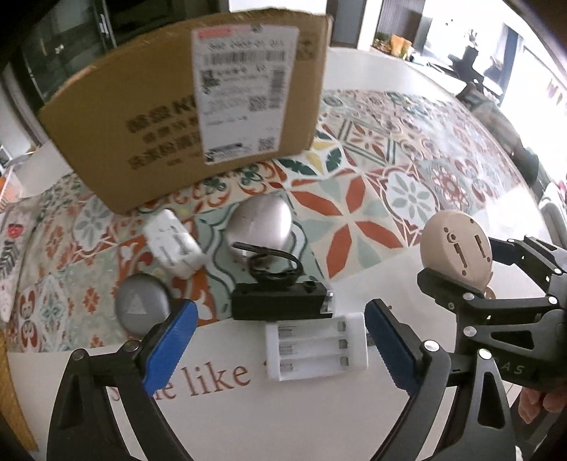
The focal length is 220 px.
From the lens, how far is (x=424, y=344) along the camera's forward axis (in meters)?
0.06

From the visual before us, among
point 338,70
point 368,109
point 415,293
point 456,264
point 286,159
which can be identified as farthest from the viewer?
point 338,70

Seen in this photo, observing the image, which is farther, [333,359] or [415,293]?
[415,293]

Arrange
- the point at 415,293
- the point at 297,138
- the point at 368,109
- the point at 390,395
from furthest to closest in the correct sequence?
the point at 368,109, the point at 297,138, the point at 415,293, the point at 390,395

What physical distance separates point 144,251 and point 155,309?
7.2 cm

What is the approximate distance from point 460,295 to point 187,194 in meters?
0.25

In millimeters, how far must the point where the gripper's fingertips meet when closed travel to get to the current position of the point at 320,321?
49

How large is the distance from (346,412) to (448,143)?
0.43m

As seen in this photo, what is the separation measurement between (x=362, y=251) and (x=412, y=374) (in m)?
0.14

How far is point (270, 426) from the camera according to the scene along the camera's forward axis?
127mm

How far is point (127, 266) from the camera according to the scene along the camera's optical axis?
0.17 meters

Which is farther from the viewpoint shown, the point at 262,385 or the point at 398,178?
the point at 398,178

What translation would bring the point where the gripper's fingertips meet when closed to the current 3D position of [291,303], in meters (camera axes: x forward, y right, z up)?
(0.012, 0.007, -0.007)

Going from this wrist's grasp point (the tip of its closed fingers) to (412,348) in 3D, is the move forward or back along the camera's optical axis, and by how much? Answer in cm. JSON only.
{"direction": "back", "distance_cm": 6.6}

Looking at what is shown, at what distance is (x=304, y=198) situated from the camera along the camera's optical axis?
0.688 ft

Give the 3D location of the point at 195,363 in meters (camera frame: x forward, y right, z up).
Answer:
(0.146, -0.069, -0.098)

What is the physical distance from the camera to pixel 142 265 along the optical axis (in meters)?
0.18

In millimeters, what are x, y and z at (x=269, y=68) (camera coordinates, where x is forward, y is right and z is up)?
(128, -9, 131)

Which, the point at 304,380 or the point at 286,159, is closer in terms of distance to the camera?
the point at 304,380

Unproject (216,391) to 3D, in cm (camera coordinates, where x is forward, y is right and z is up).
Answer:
(13.8, -5.1, -11.9)

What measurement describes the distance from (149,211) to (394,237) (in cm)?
25.4

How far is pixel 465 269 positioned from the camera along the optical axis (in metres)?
0.11

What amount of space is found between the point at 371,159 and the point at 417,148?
0.10 meters

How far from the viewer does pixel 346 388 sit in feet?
0.46

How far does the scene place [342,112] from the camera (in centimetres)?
27.9

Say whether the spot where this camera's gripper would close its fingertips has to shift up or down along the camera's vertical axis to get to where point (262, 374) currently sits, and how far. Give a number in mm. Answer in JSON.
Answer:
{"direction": "down", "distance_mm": 68}

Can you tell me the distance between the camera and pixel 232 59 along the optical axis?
0.360 feet
